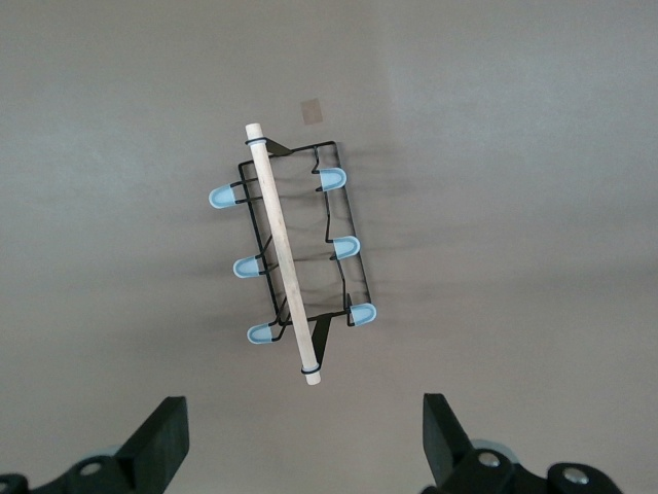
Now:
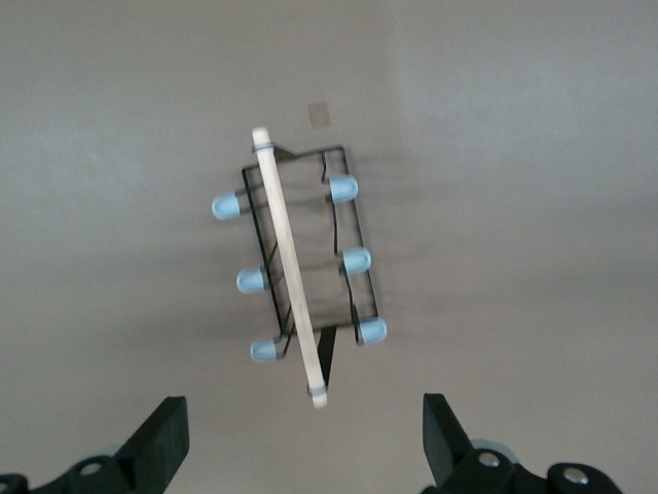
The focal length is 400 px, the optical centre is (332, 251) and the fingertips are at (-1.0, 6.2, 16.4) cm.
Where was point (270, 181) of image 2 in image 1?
[263, 172]
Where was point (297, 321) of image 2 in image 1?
[290, 304]
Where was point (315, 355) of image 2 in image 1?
[308, 336]
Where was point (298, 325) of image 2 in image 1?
[291, 307]
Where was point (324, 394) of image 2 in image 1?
[317, 373]
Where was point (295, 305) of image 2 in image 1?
[288, 288]
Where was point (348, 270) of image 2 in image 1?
[338, 256]
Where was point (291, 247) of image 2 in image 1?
[284, 235]
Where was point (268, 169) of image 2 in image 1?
[261, 160]
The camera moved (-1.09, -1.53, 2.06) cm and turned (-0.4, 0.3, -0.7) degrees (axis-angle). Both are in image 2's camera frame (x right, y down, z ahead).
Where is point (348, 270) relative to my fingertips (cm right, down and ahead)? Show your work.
Same point in image 1: (338, 256)
Lens distortion: small
Without the rotation = (338, 256) rotated by (0.4, -0.3, 0.7) degrees = (336, 253)
Shift in y = 253 - 270 = -17 px
Pixels from centre = 253 - 251 = 2 px
Depth = (focal length · move down - pixels from centre · move ahead) / shift = (400 · (-1.53) - 2 · 2.06) / (-17) = (-612 - 4.12) / (-17) = -616.12 / (-17) = 36.2 cm
Right of the camera = (x - centre x) · depth / focal length = (348 - 332) · 36.2 / 400 = 1.4 cm
Down from the camera = (y - centre y) · depth / focal length = (270 - 251) · 36.2 / 400 = 1.7 cm
Offset = (right, down, depth) - fingertips = (1.4, 1.7, 36.2) - (-1.0, 6.2, 16.4) = (2.4, -4.5, 19.8) cm
If I closed now, would that point be between the fingertips? no
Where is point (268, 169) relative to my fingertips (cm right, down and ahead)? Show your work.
Same point in image 1: (261, 160)
Lens distortion: small
Without the rotation = (261, 160) rotated by (0.4, -0.3, 0.7) degrees = (260, 156)
Shift in y = 156 - 169 = -13 px
Pixels from centre = 156 - 251 = -95 px
Depth = (focal length · move down - pixels from centre · move ahead) / shift = (400 · (-1.53) - (-95) · 2.06) / (-13) = (-612 - (-195.7)) / (-13) = -416.3 / (-13) = 32.0 cm
Right of the camera = (x - centre x) · depth / focal length = (268 - 332) · 32.0 / 400 = -5.1 cm
Down from the camera = (y - centre y) · depth / focal length = (169 - 251) · 32.0 / 400 = -6.6 cm
Offset = (right, down, depth) - fingertips = (-5.1, -6.6, 32.0) - (-1.0, 6.2, 16.4) = (-4.1, -12.8, 15.6) cm
If I closed now, would that point be between the fingertips? no
